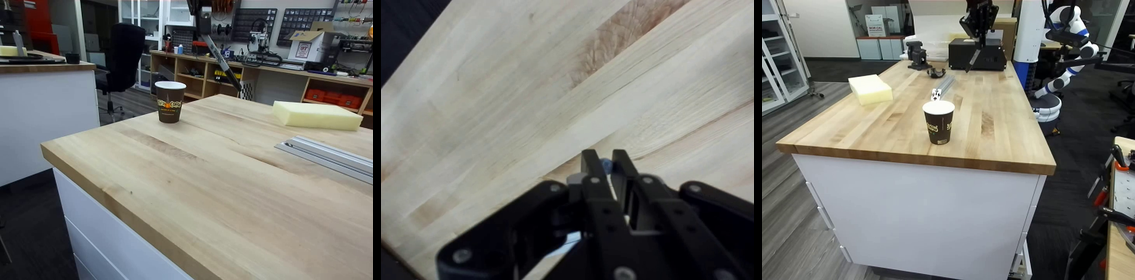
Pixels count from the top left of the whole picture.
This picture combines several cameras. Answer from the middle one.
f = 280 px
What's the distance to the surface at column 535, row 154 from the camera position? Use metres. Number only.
0.459
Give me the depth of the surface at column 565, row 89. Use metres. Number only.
0.402
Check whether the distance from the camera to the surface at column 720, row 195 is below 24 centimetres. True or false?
true
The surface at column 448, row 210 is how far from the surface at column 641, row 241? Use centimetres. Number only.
54.9
